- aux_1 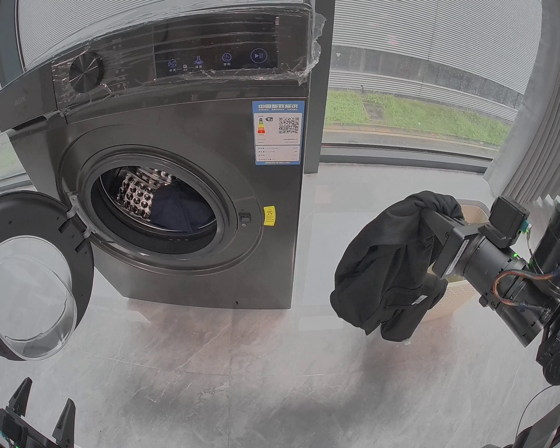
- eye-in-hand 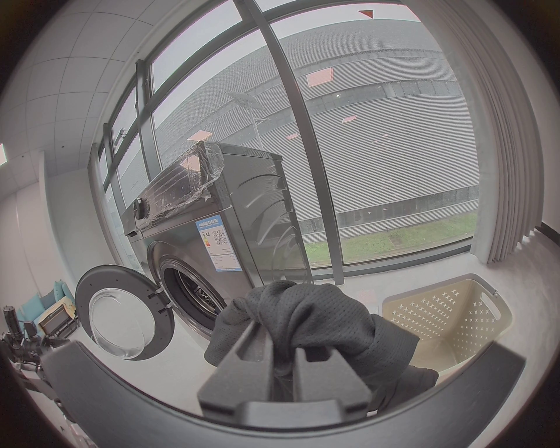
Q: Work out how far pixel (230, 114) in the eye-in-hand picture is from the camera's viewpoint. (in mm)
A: approximately 893 millimetres
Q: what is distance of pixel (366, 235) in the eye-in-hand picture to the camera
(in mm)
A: approximately 917 millimetres
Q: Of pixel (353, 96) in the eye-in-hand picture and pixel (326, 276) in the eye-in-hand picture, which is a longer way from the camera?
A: pixel (326, 276) in the eye-in-hand picture
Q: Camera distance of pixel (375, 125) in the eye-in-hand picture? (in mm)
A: approximately 654 millimetres
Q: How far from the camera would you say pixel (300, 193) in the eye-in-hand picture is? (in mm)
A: approximately 918 millimetres
